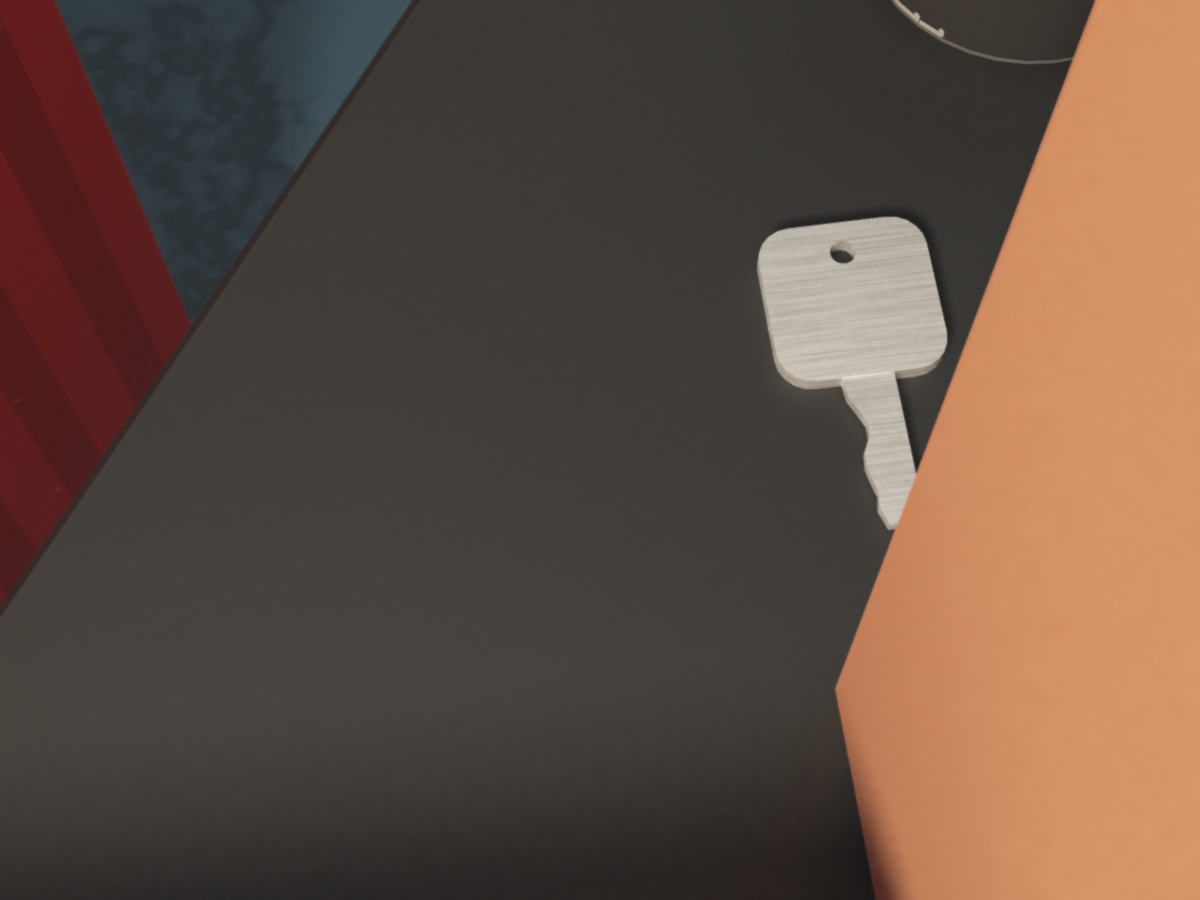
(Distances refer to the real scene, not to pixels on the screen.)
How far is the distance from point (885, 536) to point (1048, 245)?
14.5cm

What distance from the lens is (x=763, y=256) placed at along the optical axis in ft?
1.02

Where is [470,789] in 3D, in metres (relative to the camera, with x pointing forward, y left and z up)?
(0.281, 0.018, -0.047)

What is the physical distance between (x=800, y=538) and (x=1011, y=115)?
0.267ft

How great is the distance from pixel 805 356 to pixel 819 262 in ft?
0.05

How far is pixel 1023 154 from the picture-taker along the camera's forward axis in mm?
321

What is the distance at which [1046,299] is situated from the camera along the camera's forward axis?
0.16m

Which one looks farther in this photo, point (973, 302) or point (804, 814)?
point (973, 302)

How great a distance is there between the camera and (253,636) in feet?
0.95

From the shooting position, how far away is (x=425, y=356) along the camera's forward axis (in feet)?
1.01

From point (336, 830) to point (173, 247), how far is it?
1.00 meters

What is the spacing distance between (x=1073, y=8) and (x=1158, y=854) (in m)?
0.19

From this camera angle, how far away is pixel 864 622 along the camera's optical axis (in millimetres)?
256

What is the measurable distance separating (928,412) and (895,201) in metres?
0.04

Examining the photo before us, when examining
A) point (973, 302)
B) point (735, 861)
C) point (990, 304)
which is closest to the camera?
point (990, 304)

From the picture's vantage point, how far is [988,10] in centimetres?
31.2

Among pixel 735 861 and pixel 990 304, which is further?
pixel 735 861

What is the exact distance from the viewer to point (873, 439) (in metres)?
0.30

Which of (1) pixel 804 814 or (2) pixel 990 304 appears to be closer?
(2) pixel 990 304

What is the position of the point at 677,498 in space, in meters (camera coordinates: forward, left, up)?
(0.298, -0.011, -0.007)

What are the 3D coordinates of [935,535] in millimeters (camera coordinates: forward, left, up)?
(207, -35, -9)

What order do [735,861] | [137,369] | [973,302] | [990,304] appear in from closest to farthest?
[990,304] → [735,861] → [973,302] → [137,369]

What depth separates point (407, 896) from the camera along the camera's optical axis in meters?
0.28
